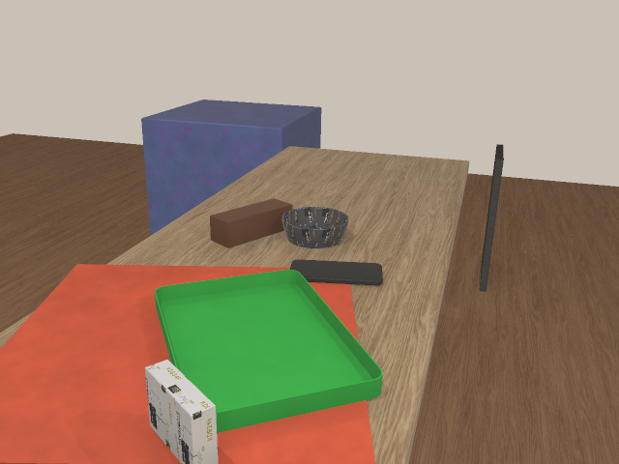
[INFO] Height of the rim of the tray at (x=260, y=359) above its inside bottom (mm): 22
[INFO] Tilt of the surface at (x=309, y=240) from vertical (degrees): 17
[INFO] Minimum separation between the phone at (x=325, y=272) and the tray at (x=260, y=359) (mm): 7
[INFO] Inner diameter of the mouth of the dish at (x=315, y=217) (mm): 118
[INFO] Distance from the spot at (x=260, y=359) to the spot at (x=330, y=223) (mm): 464
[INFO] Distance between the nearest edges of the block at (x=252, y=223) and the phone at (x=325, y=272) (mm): 129
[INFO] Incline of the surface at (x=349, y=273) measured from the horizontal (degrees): 0
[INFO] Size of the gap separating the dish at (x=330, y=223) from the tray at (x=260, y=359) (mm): 143
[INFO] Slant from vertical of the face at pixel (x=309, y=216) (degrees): 14
